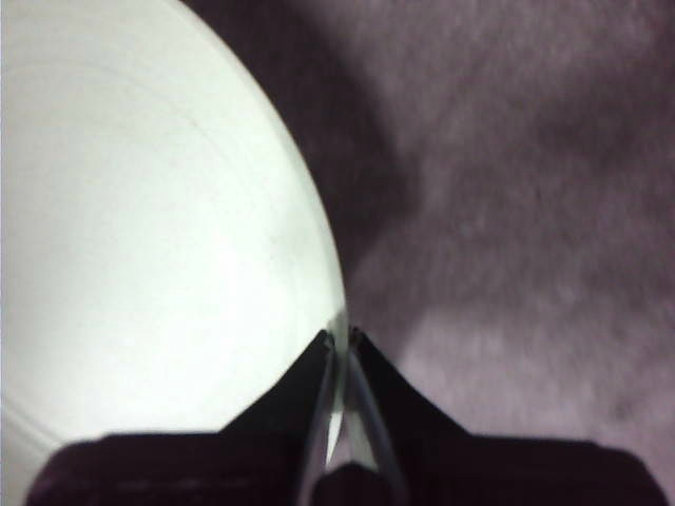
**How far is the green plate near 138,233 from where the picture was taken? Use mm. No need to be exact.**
155

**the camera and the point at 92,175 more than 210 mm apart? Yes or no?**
no

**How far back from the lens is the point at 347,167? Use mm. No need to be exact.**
138

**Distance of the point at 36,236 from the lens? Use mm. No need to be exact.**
163

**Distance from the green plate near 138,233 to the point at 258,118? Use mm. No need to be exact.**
58

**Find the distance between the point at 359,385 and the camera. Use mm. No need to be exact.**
100

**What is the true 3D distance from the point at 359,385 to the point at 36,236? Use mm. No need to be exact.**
130

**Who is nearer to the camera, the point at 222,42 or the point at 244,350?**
point at 222,42

